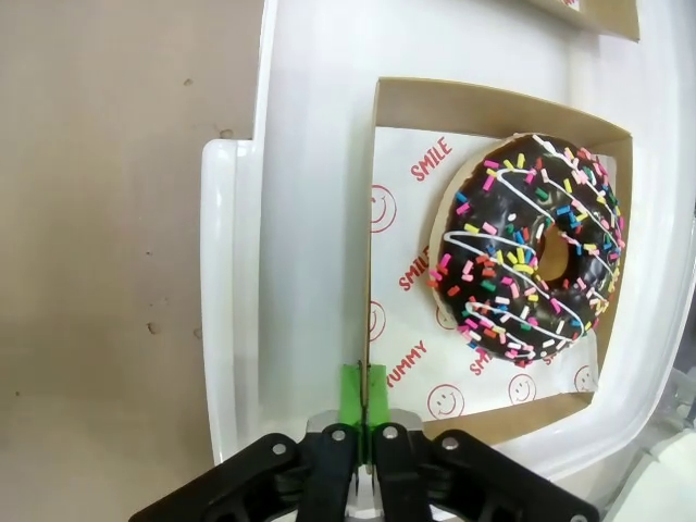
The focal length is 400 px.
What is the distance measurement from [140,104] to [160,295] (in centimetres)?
6.9

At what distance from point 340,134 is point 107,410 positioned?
0.147m

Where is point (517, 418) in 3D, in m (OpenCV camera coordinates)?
(0.082, 0.068, 0.166)

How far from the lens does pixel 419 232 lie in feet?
0.477

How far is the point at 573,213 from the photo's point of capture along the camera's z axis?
0.127 meters

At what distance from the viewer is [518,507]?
0.233 ft

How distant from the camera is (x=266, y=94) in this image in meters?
0.123

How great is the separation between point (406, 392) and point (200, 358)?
0.273 ft

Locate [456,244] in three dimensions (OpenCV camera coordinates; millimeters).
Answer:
(39, -10, 130)

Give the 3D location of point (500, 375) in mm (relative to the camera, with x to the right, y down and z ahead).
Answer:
(72, 47, 167)

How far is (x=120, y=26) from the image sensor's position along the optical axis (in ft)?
0.355

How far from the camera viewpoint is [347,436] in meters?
0.096

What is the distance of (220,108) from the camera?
122mm

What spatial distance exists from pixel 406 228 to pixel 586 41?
0.138 m

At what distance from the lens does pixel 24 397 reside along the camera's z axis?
13.7 cm

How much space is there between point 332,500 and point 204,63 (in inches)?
5.29

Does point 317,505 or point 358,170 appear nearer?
point 317,505

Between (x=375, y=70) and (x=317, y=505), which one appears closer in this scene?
(x=317, y=505)

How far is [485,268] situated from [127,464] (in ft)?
0.573

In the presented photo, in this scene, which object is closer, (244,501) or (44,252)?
(244,501)

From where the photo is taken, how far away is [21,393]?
0.136 m
